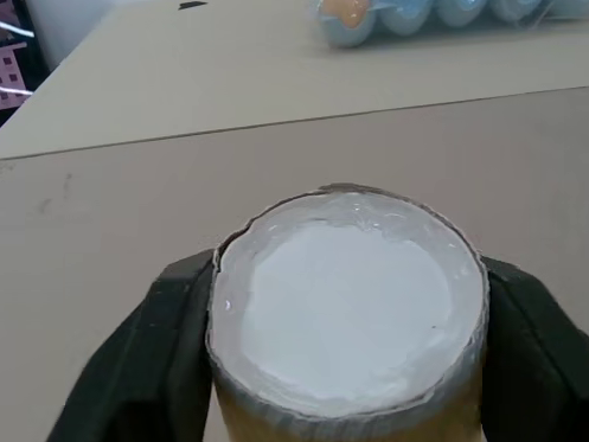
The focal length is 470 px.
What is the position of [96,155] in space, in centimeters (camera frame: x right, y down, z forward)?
(-13.6, -4.5, 32.4)

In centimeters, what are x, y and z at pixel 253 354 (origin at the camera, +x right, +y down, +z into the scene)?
(-0.7, 2.2, 7.5)

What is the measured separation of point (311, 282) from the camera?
0.280ft

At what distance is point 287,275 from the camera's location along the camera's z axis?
0.286ft

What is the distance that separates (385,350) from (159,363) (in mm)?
34

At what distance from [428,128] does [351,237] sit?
217mm

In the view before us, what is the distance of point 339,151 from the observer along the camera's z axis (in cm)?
28.1

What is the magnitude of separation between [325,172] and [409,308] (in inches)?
7.55

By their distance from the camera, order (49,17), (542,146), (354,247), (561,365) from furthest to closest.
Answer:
(49,17) > (542,146) > (354,247) > (561,365)

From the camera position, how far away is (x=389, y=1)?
1.265 ft

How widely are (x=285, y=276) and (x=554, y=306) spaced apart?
0.045 meters

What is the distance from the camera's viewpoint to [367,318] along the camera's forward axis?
0.257 feet

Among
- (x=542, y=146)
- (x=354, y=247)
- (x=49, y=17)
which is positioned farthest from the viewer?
(x=49, y=17)

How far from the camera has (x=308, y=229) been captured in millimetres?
95

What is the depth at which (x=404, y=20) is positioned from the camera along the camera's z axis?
390 mm

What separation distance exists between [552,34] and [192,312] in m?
0.411

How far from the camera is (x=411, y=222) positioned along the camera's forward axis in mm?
92

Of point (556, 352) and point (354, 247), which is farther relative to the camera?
point (354, 247)

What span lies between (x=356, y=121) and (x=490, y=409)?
0.249 meters

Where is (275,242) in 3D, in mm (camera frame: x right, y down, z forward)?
(-4, 4, 94)

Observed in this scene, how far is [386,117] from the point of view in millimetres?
307

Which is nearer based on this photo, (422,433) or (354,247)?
(422,433)

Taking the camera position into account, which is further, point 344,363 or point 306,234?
point 306,234
